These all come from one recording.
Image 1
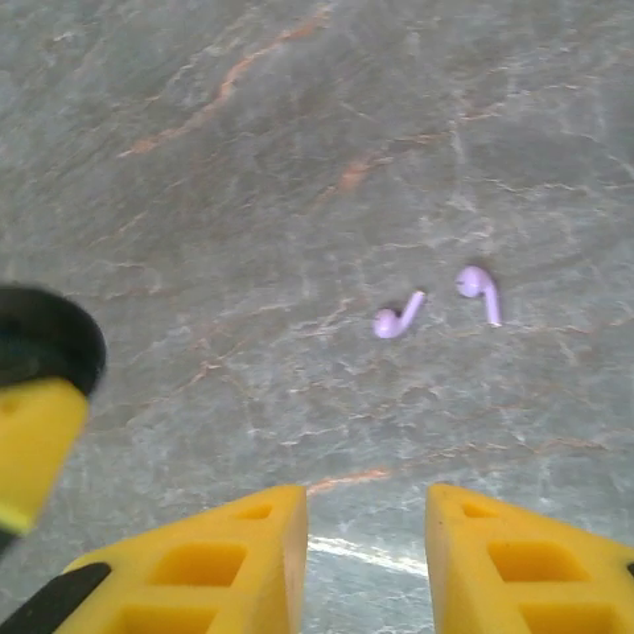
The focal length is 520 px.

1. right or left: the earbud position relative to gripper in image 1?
Right
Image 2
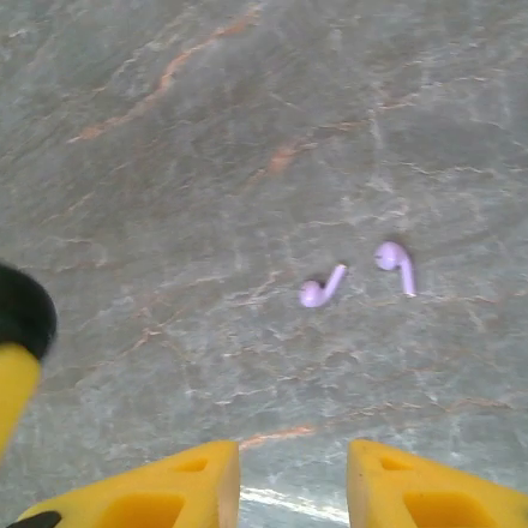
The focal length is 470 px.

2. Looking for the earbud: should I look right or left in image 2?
Right
